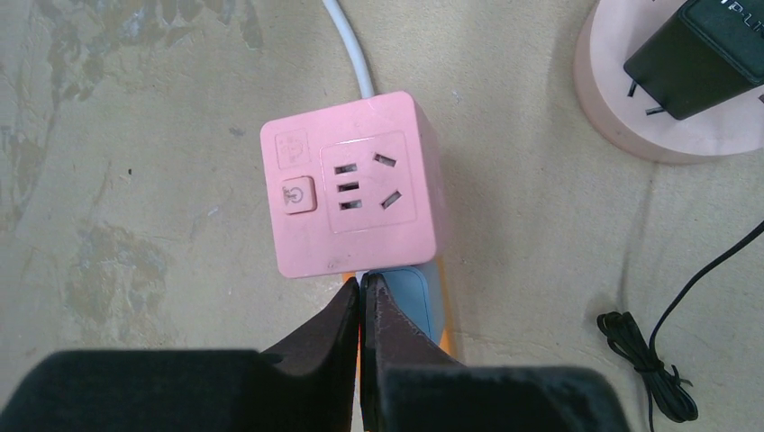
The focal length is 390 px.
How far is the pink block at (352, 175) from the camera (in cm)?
13.4
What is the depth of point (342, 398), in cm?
7.8
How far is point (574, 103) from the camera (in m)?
0.200
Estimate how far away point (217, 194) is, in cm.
24.9
